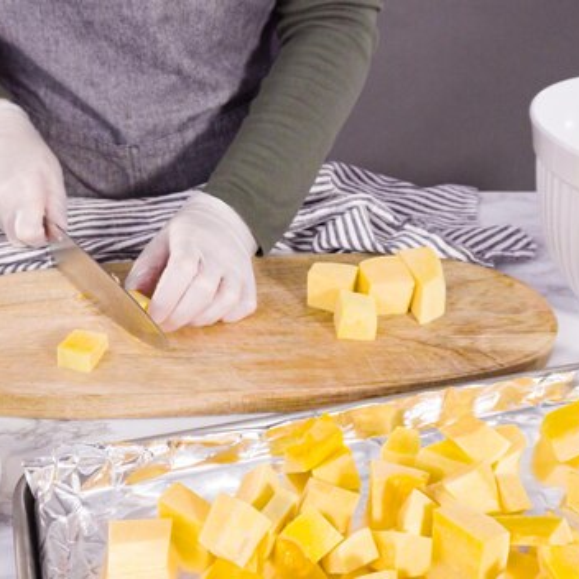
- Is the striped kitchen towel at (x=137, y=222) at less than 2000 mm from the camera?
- yep
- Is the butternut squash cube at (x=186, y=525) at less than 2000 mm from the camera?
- yep
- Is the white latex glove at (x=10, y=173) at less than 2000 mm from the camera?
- yep
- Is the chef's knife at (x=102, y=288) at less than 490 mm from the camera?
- nope
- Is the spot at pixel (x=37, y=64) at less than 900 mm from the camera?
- nope
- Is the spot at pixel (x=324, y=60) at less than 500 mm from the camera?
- nope
